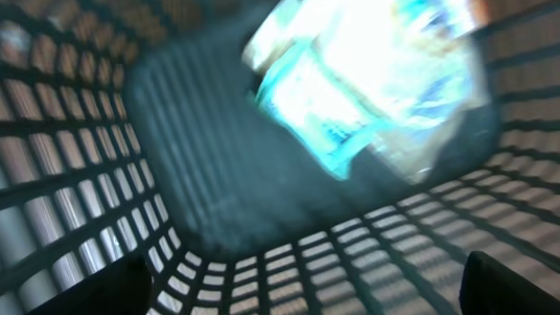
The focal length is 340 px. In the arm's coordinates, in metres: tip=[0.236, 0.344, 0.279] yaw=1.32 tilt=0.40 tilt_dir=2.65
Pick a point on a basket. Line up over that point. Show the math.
Basket: at (114, 139)
Spot straight below the gripper: (262, 168)
Offset right in the image ~ -0.127 m
Offset up in the image ~ 0.032 m
Image right, in the arm's axes = (cos(yaw), sin(yaw)) = (cos(1.32), sin(1.32)) = (0.248, 0.969)
Image up, in the arm's axes = (-sin(yaw), cos(yaw)) = (-0.969, 0.248)
Move = offset right * image right + offset up * image up = -0.127 * (0.248, 0.969) + 0.032 * (-0.969, 0.248) = (-0.063, -0.115) m
Target = tip + move = (0.236, 0.344) + (-0.063, -0.115) = (0.173, 0.229) m
Distance to move = sqrt((-0.063)**2 + (-0.115)**2) = 0.131 m
Lined up before the move (within 0.02 m)? 0.131 >= 0.02, so no
